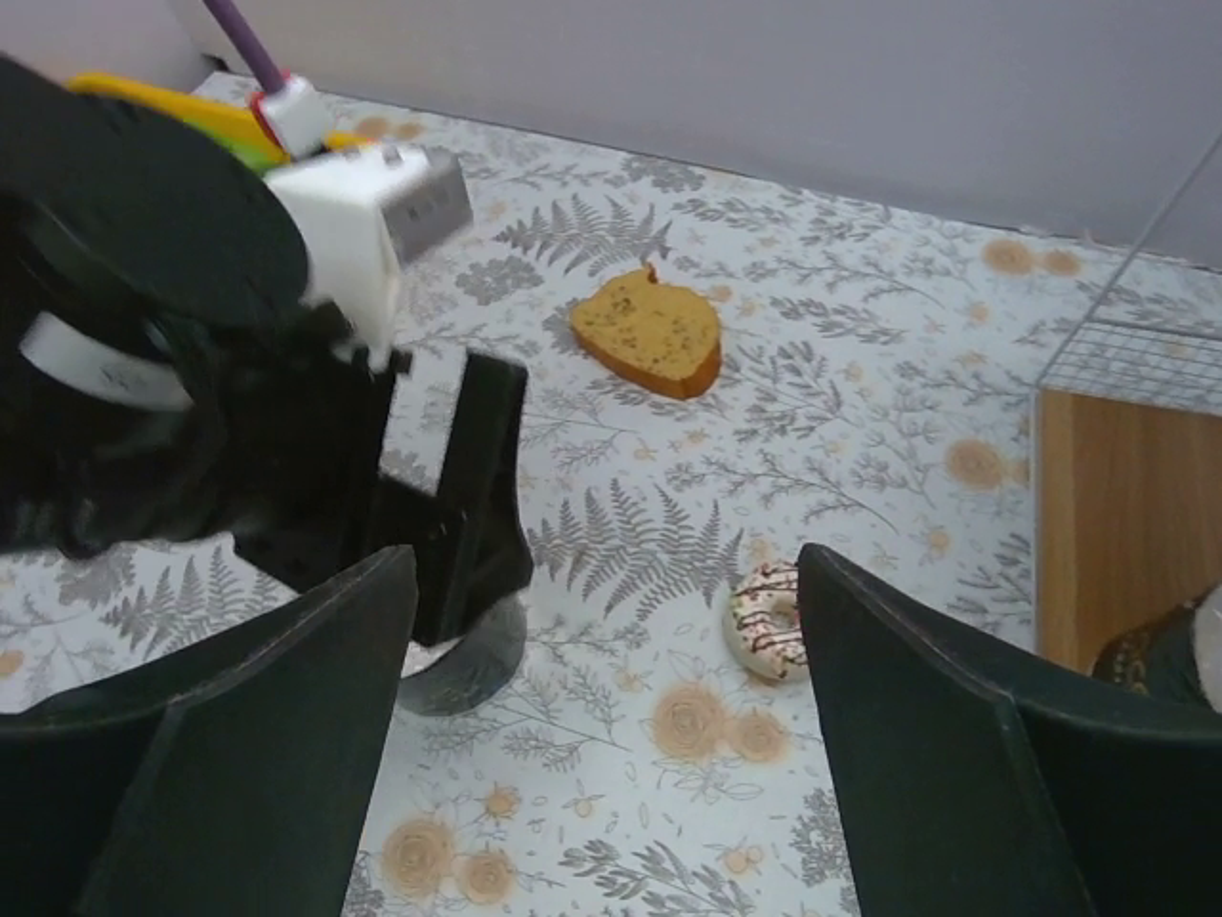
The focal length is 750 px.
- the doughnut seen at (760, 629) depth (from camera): 0.437 m
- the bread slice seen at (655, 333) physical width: 0.114 m
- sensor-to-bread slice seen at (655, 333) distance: 0.561 m
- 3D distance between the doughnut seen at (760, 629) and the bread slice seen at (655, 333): 0.237 m
